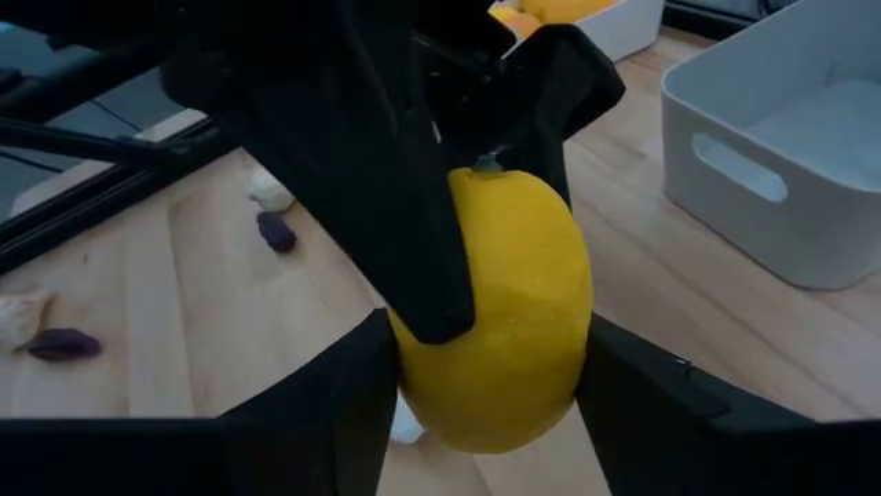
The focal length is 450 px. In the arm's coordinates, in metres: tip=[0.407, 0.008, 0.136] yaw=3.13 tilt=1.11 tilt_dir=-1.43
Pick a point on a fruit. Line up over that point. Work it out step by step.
Fruit: pixel (571, 331)
Where the gripper would land: (487, 327)
Error right in the image ≈ 0.019 m
Error up in the image ≈ -0.011 m
Image right, in the arm's axes = (cos(yaw), sin(yaw)) = (cos(3.13), sin(3.13)) = (-1.000, 0.012)
Image up, in the arm's axes = (-sin(yaw), cos(yaw)) = (-0.012, -1.000)
Move = error right × image right + error up × image up = 0.019 × (-1.000, 0.012) + (-0.011) × (-0.012, -1.000) = (-0.019, 0.011) m
Target = tip + move = (0.407, 0.008) + (-0.019, 0.011) = (0.388, 0.019) m
Length of the move = √((-0.019)² + 0.011²) = 0.022 m
Already lined up (within 0.02 m)? 0.022 ≥ 0.02, so no
